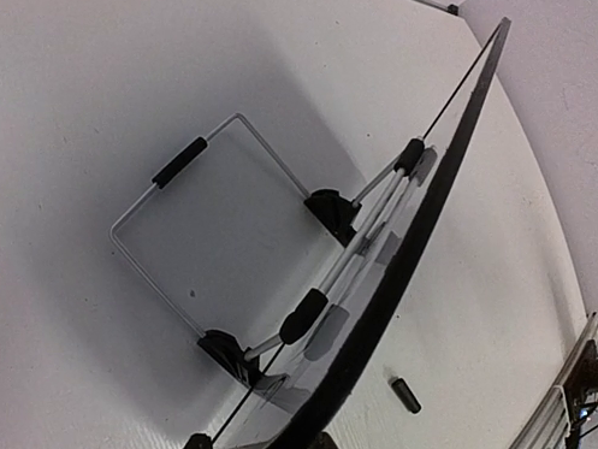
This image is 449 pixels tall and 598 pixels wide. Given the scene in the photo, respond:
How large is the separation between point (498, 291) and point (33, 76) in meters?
0.577

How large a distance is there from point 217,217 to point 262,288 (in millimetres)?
65

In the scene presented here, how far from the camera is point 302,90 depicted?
0.411m

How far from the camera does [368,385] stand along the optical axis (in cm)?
34.2

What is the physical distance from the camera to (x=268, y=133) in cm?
36.8

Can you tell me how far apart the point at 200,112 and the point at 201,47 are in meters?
0.077

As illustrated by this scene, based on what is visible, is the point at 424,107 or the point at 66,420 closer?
the point at 66,420

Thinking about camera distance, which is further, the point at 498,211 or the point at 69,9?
the point at 498,211

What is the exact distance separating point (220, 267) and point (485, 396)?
363mm

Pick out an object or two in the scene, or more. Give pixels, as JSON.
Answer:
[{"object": "wire stand", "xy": [178, 163]}]

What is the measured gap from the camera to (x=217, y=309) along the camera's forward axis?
288 millimetres

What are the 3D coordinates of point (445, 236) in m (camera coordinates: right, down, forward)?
(0.176, 0.013, 0.470)

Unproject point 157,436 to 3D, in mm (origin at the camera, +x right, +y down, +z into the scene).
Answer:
(-92, 140, 234)

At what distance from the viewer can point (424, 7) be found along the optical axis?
0.684 meters

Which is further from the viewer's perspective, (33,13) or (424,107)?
(424,107)

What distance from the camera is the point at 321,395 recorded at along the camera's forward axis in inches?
2.74

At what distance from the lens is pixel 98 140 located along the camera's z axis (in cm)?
27.4

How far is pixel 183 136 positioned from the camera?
1.037 feet
